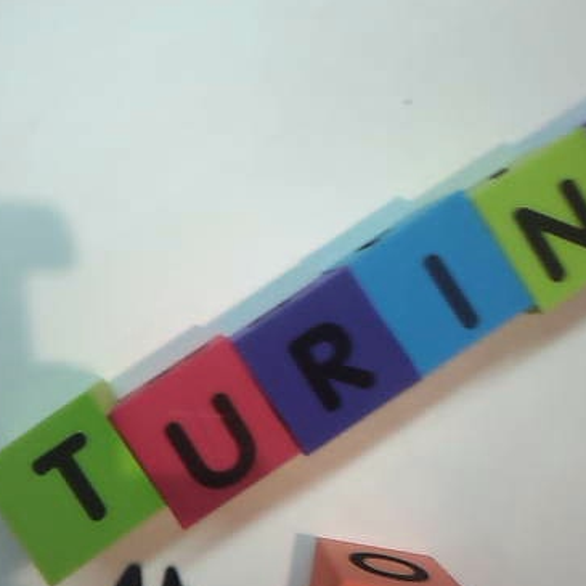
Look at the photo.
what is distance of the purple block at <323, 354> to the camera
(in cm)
26.1
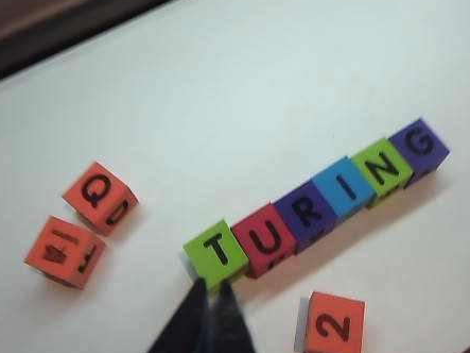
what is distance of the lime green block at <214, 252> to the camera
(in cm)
48.6
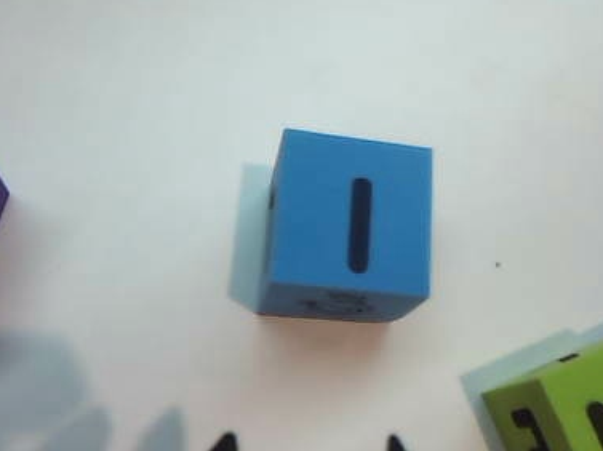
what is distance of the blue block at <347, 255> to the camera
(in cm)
22.0
